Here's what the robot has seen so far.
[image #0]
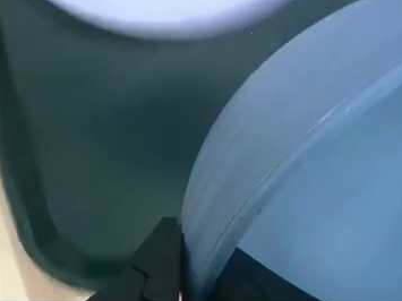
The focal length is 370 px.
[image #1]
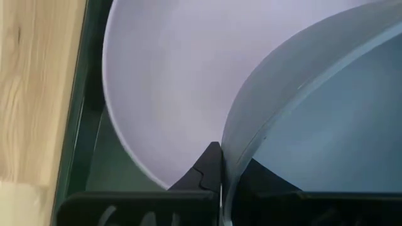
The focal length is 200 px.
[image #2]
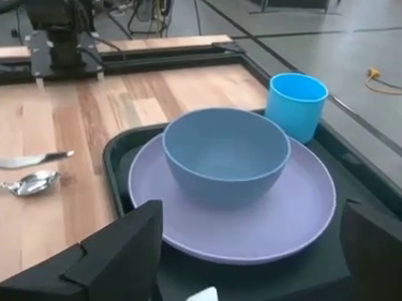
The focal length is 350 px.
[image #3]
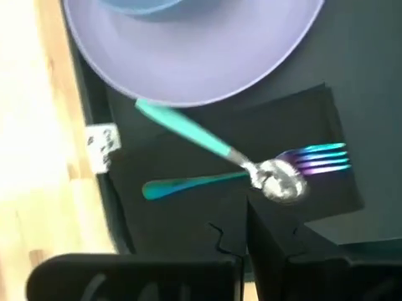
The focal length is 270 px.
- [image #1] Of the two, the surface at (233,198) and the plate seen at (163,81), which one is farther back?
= plate seen at (163,81)
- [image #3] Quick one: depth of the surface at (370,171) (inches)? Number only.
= 9.1
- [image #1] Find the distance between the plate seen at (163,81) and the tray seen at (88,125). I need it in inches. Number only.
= 2.9
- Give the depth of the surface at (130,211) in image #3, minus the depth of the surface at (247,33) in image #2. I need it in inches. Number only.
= -126.7
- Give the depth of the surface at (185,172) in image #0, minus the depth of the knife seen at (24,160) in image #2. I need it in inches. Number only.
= -8.3
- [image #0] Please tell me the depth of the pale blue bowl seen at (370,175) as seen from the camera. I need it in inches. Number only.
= 5.3
